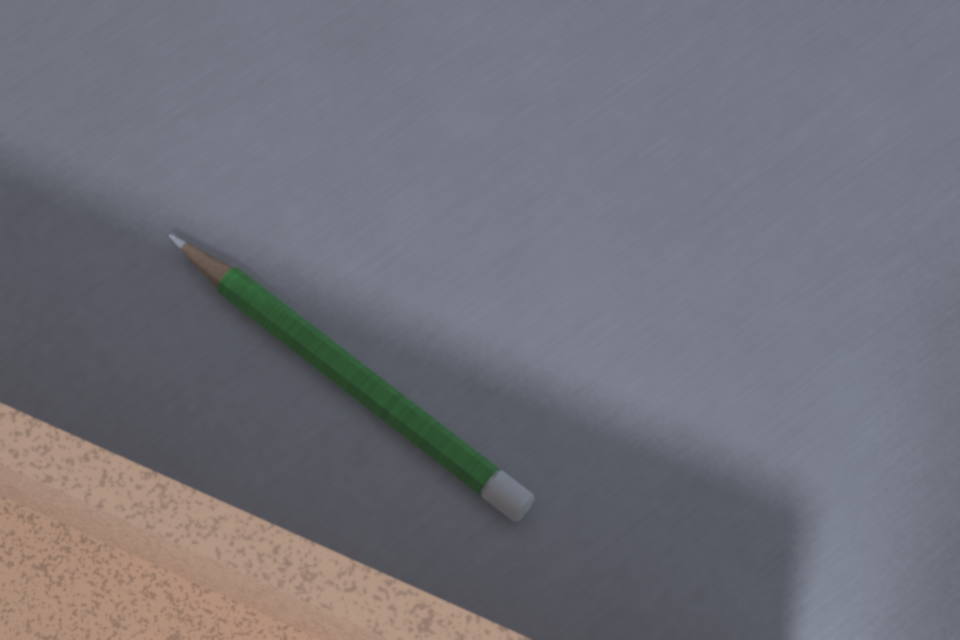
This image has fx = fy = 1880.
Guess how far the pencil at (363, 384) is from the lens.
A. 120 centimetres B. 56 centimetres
B.
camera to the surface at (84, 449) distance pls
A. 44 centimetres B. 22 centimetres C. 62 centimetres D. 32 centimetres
A.
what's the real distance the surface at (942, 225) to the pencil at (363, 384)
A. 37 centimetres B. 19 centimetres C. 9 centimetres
B.
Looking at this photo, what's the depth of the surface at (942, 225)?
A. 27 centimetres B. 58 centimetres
B.
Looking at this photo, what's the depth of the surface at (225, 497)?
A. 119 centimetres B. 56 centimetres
B.
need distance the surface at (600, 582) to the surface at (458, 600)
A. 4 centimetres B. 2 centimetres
A.
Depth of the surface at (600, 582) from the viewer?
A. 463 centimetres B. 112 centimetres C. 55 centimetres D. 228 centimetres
C.
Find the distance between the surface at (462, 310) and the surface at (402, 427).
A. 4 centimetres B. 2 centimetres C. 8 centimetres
A.
